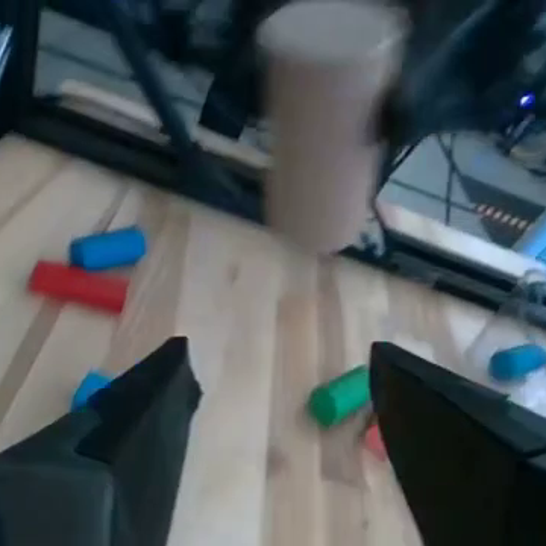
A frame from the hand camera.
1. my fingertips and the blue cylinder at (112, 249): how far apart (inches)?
Approximately 13.3 in.
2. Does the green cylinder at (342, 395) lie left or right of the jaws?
Right.
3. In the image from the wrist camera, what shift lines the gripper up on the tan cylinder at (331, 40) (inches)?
0.4 in right and 2.6 in up.
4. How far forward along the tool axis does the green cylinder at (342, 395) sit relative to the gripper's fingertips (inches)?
Approximately 9.4 in.
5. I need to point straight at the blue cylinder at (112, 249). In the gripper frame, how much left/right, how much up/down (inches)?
4.8 in left and 2.9 in down.
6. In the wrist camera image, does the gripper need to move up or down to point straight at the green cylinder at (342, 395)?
Down.
